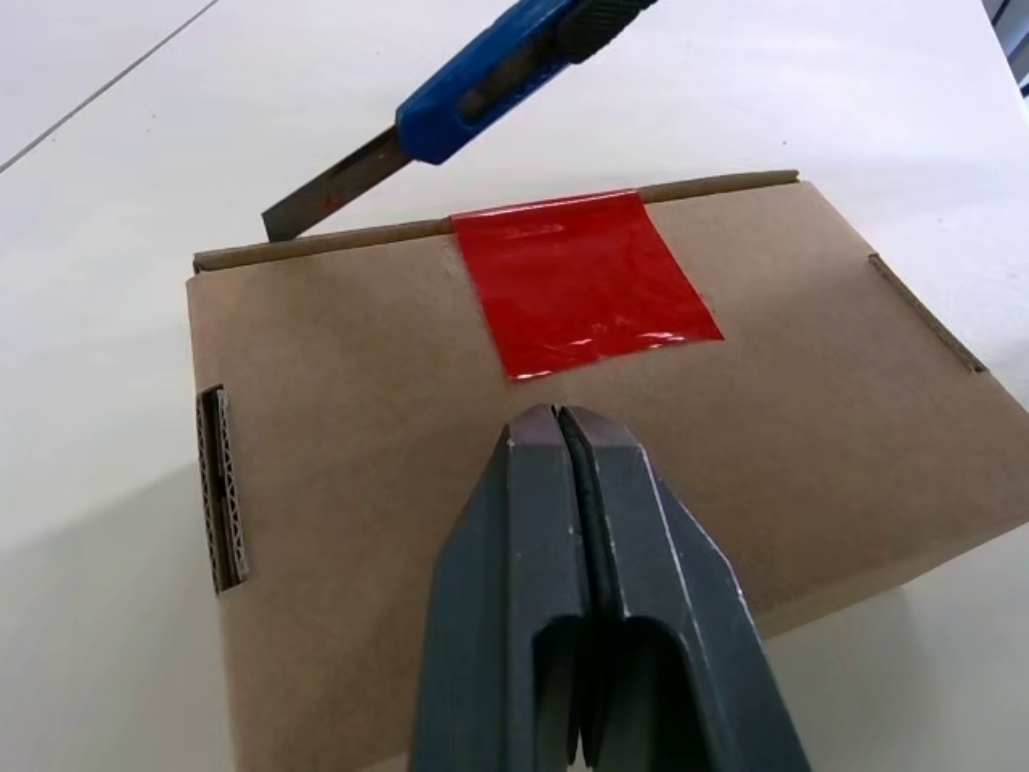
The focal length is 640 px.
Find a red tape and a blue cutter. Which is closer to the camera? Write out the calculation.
Red tape: pixel (581, 285), depth: about 13.8 cm
Blue cutter: pixel (544, 36), depth: about 10.4 cm
Depths: 10.4 < 13.8
Closer: blue cutter
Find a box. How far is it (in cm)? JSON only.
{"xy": [844, 449], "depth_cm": 11.6}
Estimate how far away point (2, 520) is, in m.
0.150
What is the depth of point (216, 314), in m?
0.123
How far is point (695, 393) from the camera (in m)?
0.121
